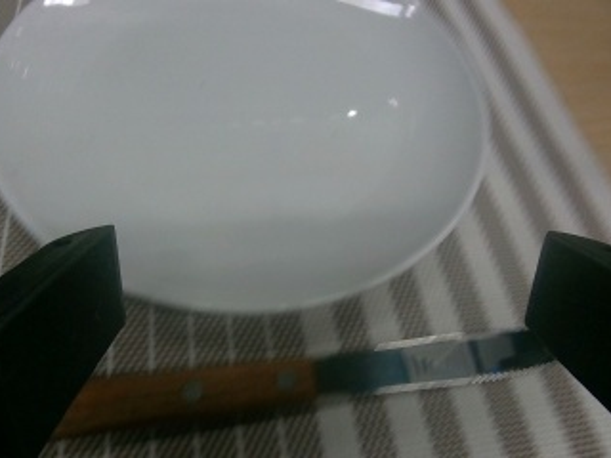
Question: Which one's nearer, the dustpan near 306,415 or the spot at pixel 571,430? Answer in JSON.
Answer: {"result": null}

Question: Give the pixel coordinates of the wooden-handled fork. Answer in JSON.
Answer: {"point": null}

Question: Work out how far the plate near 235,144 is from the camera's viewpoint. Use m. Answer in JSON.
Answer: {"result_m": 0.174}

Question: Check whether the distance from the camera to the knife near 283,380 is below 0.05 metres. Answer in JSON.
Answer: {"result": false}

